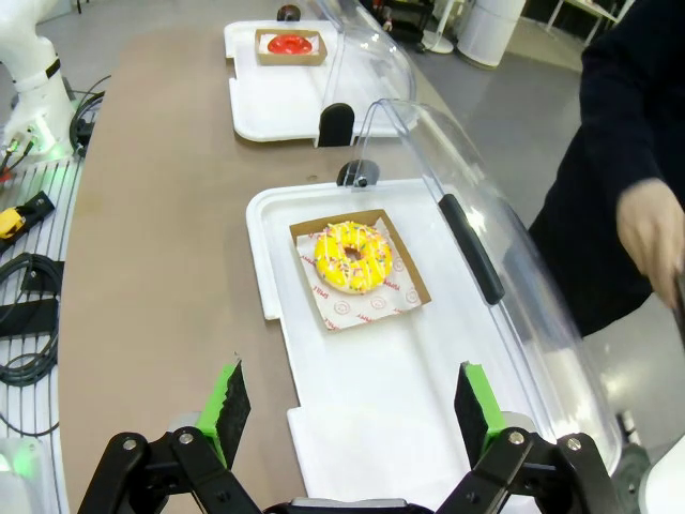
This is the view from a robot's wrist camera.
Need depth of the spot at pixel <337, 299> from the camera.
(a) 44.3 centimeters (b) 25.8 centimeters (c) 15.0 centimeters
a
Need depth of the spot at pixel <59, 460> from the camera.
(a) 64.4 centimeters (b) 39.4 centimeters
b
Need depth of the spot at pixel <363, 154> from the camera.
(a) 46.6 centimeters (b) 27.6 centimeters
a
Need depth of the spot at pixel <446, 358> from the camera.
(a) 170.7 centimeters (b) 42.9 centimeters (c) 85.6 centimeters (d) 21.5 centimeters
b
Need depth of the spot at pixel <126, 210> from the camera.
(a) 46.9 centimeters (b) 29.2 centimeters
a
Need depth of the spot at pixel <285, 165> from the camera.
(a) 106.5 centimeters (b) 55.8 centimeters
b
